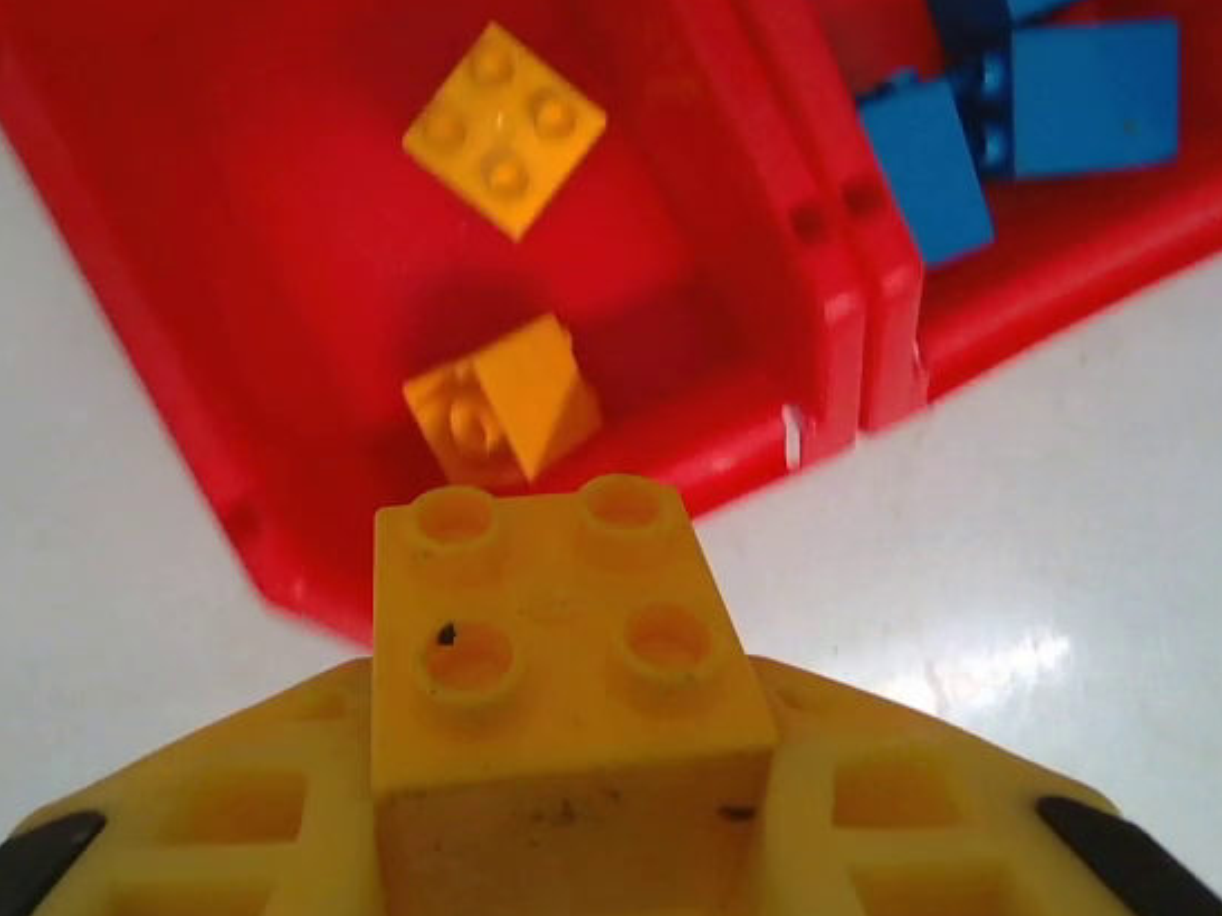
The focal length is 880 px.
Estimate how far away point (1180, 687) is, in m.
0.251
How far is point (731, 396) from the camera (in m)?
0.205
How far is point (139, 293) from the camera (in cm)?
14.8
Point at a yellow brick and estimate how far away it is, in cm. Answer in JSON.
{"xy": [503, 130], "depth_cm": 18.5}
